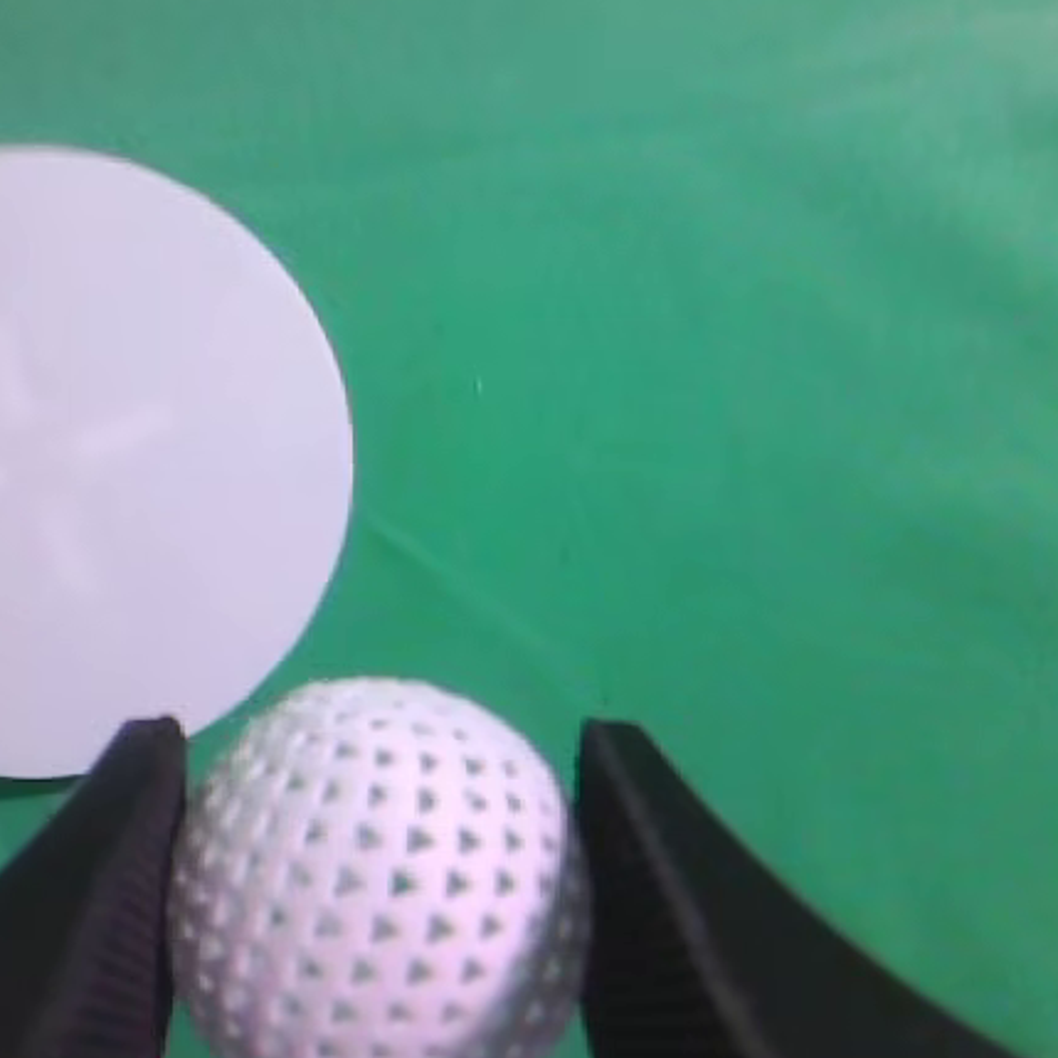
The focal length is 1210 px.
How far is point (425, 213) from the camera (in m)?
0.25
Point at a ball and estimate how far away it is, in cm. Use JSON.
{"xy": [381, 898], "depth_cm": 9.5}
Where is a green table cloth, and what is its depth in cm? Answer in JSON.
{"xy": [763, 395], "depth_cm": 24.4}
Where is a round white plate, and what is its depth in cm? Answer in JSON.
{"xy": [28, 457], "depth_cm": 25.3}
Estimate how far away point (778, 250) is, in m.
0.24
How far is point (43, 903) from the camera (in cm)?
8.4
